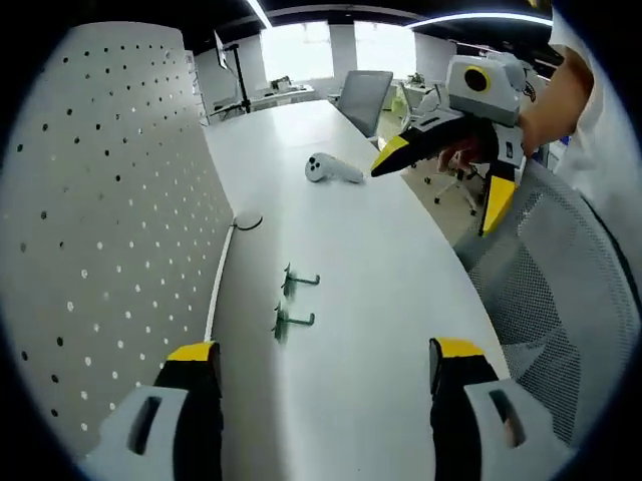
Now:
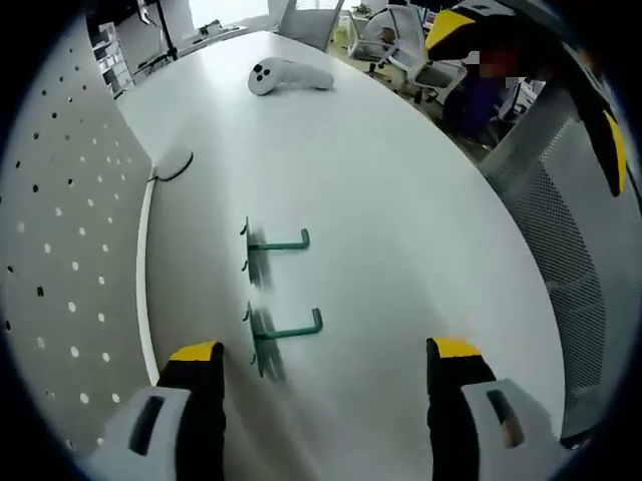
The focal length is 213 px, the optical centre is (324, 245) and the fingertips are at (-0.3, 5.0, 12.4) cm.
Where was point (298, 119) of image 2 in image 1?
[333, 207]
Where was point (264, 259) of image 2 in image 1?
[293, 286]
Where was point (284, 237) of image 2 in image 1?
[306, 277]
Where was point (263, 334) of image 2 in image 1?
[283, 319]
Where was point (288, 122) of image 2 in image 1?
[326, 208]
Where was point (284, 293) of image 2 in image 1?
[300, 304]
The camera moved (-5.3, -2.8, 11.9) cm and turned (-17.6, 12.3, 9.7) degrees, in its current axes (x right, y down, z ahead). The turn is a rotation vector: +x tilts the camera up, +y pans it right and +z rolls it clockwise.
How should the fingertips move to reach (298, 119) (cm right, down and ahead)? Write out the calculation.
In image 1: (333, 207)
Lens distortion: too large to triangulate
Depth by eye ≈ 21.4 cm
Right of the camera ≈ -3.0 cm
Down from the camera ≈ -14.5 cm
From the fingertips = (right, down, depth) − fingertips = (-3.0, -14.5, 21.4) − (-0.3, 5.0, 12.4) = (-2.7, -19.5, 9.0) cm
Between the fingers? no
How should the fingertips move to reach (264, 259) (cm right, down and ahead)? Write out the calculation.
In image 1: (293, 286)
Lens distortion: small
Corrected for the turn = (293, 286) rotated by (17.6, -12.3, -9.7) degrees = (247, 229)
Shift in y = 229 − 259 = -30 px
Pixels from centre = 229 − 245 = -16 px
Depth = (focal length × move down − pixels from centre × move ahead) ÷ shift = (213 × (-2.8) − (-16) × 11.9) ÷ (-30) = (-596.4 − (-190.4)) ÷ (-30) = -406 ÷ (-30) = 13.5 cm
Right of the camera = (x − centre x) × depth ÷ focal length = (264 − 324) × 13.5 ÷ 213 = -3.8 cm
Down from the camera = (y − centre y) × depth ÷ focal length = (259 − 245) × 13.5 ÷ 213 = 0.9 cm
From the fingertips = (right, down, depth) − fingertips = (-3.8, 0.9, 13.5) − (-0.3, 5.0, 12.4) = (-3.5, -4.1, 1.1) cm
Between the fingers? no
